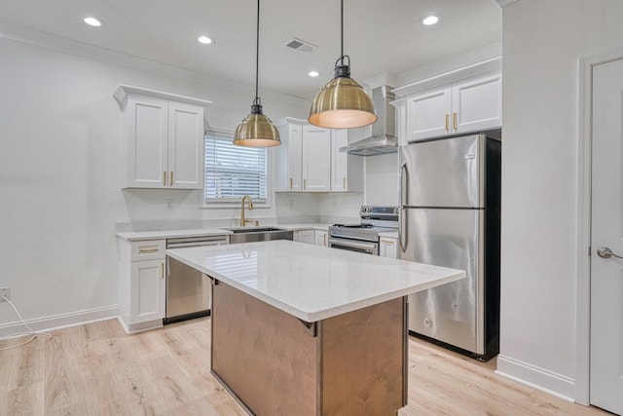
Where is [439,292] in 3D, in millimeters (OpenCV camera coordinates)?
(1102, 729, 2879)

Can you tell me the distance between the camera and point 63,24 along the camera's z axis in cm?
301

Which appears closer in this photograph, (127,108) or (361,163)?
(127,108)

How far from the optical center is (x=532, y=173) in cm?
230

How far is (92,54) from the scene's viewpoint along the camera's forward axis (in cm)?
344

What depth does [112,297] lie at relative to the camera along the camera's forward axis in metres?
3.63

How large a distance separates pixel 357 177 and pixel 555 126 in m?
2.54

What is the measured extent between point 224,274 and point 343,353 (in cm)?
67

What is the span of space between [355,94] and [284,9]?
1.65 m

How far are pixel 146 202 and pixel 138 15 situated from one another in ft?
6.17

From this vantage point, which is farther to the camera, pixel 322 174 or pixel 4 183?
pixel 322 174

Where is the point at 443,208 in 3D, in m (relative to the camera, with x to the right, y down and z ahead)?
(1.12, 0.01, 2.84)

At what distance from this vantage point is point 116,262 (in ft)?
12.0

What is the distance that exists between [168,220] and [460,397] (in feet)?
11.1

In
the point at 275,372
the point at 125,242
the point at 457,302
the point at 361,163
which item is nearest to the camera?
the point at 275,372

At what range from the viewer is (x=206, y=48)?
3.44 metres

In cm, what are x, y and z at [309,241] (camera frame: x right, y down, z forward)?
(-3, 44, 446)

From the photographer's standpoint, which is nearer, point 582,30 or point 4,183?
point 582,30

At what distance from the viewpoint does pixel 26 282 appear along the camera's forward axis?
3170mm

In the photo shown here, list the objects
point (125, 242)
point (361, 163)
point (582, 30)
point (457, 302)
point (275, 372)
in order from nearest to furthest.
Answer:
1. point (275, 372)
2. point (582, 30)
3. point (457, 302)
4. point (125, 242)
5. point (361, 163)

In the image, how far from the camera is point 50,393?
7.27ft

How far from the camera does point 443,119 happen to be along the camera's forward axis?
3.03 metres

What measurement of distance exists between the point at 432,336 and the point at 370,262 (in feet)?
4.78
